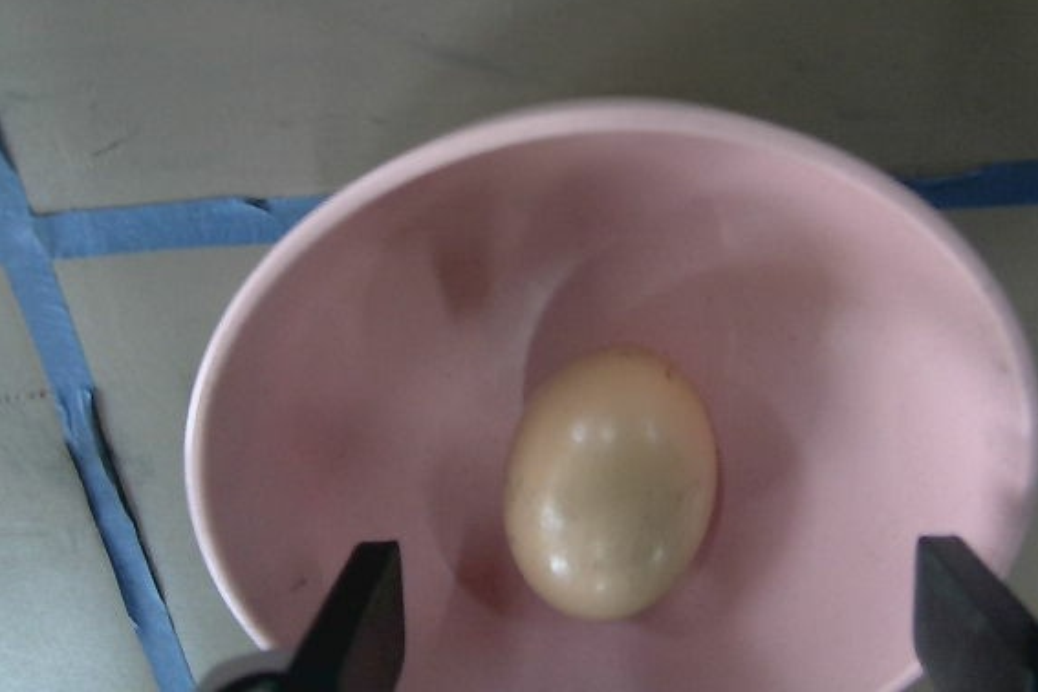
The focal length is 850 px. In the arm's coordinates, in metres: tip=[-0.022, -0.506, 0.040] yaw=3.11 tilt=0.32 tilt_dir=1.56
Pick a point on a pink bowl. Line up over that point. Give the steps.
Pink bowl: pixel (821, 324)
Going straight down, the gripper lands at: (651, 545)
Error right in the image: about 0.035 m
Error up in the image: about 0.035 m
Image right, in the arm's axes = (cos(yaw), sin(yaw)) = (cos(3.11), sin(3.11)) = (-1.000, 0.032)
Image up, in the arm's axes = (-sin(yaw), cos(yaw)) = (-0.032, -1.000)
Move = error right * image right + error up * image up = 0.035 * (-1.000, 0.032) + 0.035 * (-0.032, -1.000) = (-0.036, -0.034) m
New position = tip + move = (-0.022, -0.506) + (-0.036, -0.034) = (-0.058, -0.540) m
Length of the move = sqrt((-0.036)^2 + (-0.034)^2) = 0.050 m
Lined up to begin with (within 0.02 m)? 0.050 >= 0.02, so no
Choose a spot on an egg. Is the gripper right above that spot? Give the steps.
Egg: pixel (608, 482)
Going straight down, the gripper lands at: (651, 545)
Error right in the image: about -0.007 m
Error up in the image: about 0.013 m
Image right, in the arm's axes = (cos(yaw), sin(yaw)) = (cos(3.11), sin(3.11)) = (-1.000, 0.032)
Image up, in the arm's axes = (-sin(yaw), cos(yaw)) = (-0.032, -1.000)
Move = error right * image right + error up * image up = -0.007 * (-1.000, 0.032) + 0.013 * (-0.032, -1.000) = (0.007, -0.013) m
New position = tip + move = (-0.022, -0.506) + (0.007, -0.013) = (-0.015, -0.519) m
Length of the move = sqrt(0.007^2 + (-0.013)^2) = 0.015 m
Lined up (within 0.02 m)? 0.015 < 0.02, so yes
